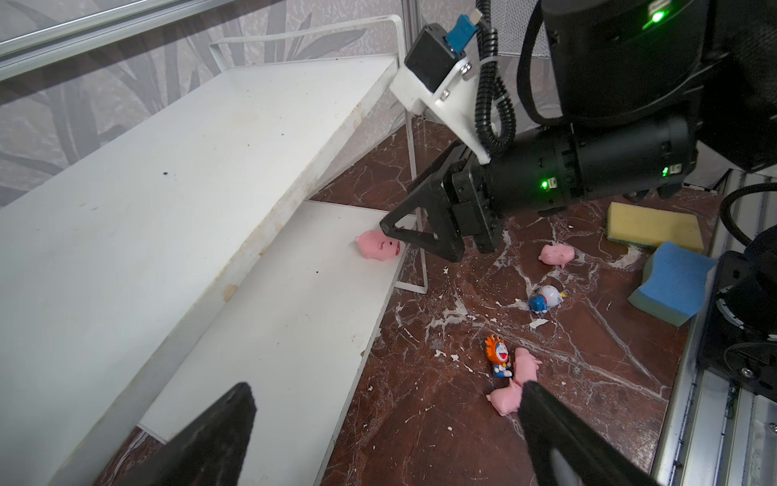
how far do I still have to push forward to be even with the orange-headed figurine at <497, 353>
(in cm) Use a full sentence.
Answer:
Looking down the gripper's axis, the fingertips are behind the orange-headed figurine at <497, 353> by 20 cm.
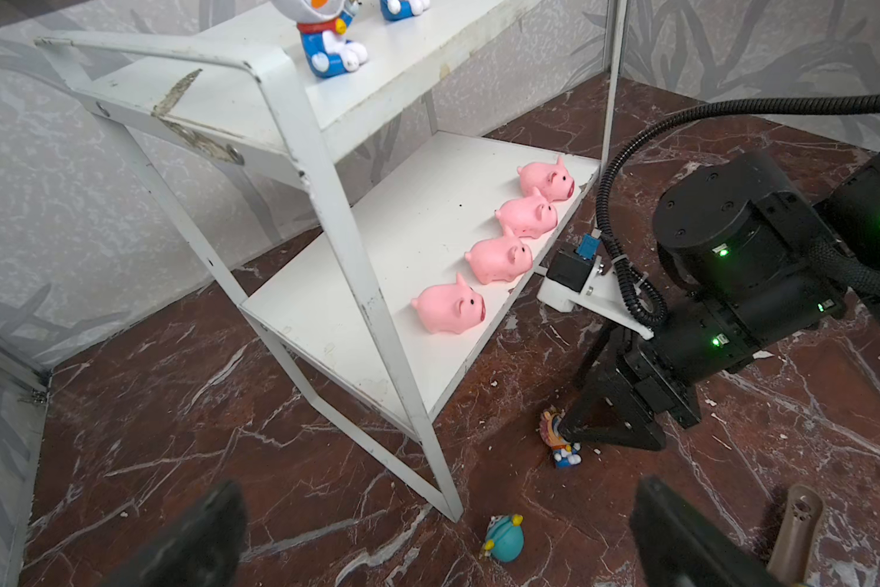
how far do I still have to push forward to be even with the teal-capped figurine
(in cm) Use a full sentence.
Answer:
Looking down the gripper's axis, the fingertips are behind the teal-capped figurine by 12 cm.
